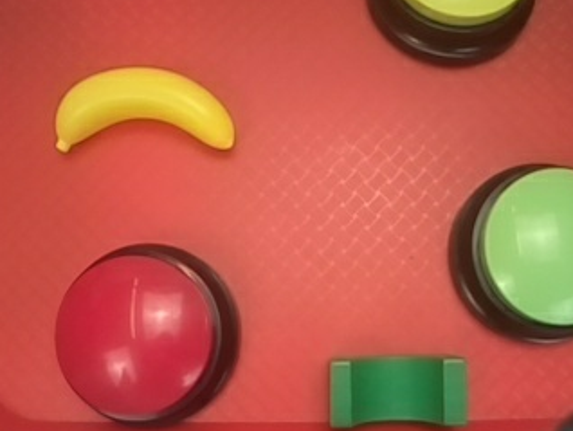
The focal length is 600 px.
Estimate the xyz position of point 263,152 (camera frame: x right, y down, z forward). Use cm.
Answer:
(-1.1, -3.2, 30.7)

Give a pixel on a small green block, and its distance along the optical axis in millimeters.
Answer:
(397,394), 256 millimeters

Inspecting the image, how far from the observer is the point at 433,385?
0.257 meters

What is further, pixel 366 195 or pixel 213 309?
pixel 366 195

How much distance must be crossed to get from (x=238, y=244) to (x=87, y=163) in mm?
88

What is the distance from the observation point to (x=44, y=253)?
302mm

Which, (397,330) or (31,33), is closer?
(397,330)

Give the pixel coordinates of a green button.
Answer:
(557,247)

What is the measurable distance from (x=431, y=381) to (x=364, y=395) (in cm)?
3.1

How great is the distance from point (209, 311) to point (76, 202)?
0.321 ft

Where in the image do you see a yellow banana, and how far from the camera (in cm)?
[143,109], 29.8 cm

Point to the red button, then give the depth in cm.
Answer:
(136, 332), 25.3 cm

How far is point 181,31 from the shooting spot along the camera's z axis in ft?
1.062

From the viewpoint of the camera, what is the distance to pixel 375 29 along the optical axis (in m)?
0.319

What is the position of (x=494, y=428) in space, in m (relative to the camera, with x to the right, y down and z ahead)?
(0.099, 0.100, 0.267)

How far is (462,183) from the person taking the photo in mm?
298

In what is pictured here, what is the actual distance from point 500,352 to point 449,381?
0.125 ft

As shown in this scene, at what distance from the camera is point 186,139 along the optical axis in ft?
1.019

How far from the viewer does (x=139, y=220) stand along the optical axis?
0.303 m

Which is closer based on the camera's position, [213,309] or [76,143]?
[213,309]

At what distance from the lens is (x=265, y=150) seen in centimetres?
30.7
